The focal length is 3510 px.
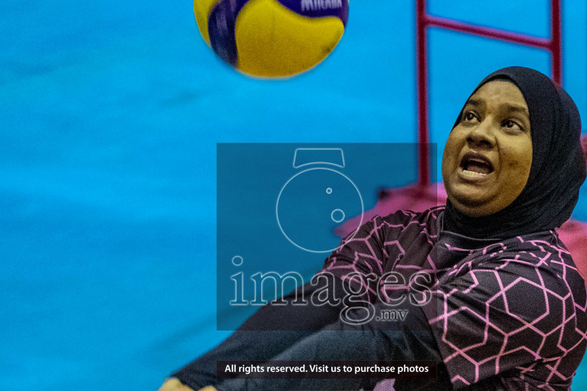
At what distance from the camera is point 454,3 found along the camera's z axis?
25.7 meters

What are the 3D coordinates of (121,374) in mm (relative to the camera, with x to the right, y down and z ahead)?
(-782, 814, 15939)

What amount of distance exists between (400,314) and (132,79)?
17005 millimetres

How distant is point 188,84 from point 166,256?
5029 millimetres

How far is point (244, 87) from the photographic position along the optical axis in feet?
75.0

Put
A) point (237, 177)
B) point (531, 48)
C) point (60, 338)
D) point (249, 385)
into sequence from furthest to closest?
point (531, 48) → point (237, 177) → point (60, 338) → point (249, 385)

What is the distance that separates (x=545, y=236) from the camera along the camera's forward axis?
7.09m

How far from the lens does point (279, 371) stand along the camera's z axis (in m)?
6.40

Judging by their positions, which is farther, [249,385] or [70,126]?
[70,126]

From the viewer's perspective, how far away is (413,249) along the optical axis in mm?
7376

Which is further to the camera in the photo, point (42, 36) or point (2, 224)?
point (42, 36)

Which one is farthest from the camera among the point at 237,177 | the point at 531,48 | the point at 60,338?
the point at 531,48

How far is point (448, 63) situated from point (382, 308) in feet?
56.6

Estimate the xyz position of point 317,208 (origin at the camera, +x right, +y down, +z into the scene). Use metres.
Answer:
(0.13, 0.07, 18.44)

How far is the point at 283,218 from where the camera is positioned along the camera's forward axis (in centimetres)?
1919

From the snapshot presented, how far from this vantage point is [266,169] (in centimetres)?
2289

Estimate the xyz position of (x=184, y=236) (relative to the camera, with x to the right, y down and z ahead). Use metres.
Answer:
(-0.59, 0.22, 18.98)

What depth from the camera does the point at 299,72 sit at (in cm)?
1082

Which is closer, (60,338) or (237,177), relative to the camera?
(60,338)

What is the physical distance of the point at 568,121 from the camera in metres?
7.15

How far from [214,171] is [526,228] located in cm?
1381

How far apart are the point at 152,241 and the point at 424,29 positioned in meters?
1.84

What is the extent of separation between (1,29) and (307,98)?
4.13 m
